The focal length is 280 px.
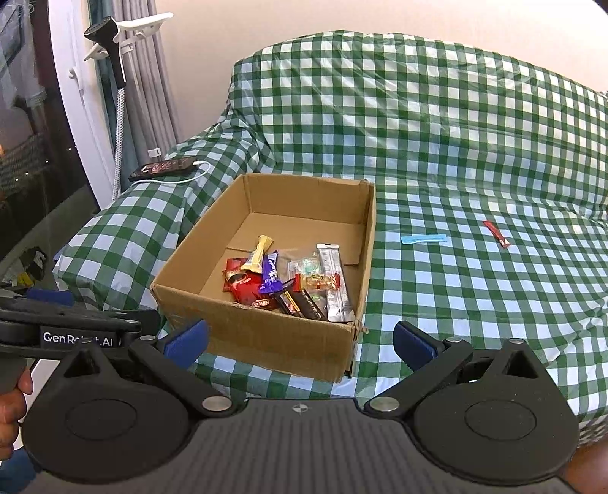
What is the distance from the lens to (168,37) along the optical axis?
83.2 cm

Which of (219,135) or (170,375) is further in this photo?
(219,135)

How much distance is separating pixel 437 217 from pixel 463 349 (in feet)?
2.155

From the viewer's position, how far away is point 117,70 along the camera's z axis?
617 millimetres

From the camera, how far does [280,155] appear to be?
84.0 cm

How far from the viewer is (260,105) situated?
0.775 m

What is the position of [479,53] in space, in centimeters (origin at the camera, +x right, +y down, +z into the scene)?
(51.1, -57.3, 53.6)

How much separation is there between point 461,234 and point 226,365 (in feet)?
1.884

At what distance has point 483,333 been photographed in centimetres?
39.7

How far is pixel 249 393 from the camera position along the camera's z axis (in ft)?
1.263

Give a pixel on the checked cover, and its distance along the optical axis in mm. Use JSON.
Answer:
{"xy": [475, 160], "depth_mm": 683}

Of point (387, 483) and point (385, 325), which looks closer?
point (387, 483)

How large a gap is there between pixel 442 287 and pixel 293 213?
357 mm

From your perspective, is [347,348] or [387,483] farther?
[347,348]

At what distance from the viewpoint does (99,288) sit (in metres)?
0.358

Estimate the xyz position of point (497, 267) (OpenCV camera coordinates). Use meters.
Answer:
(0.426, 0.029, 0.510)

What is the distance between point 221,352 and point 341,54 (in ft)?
2.608

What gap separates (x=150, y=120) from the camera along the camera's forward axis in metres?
0.916
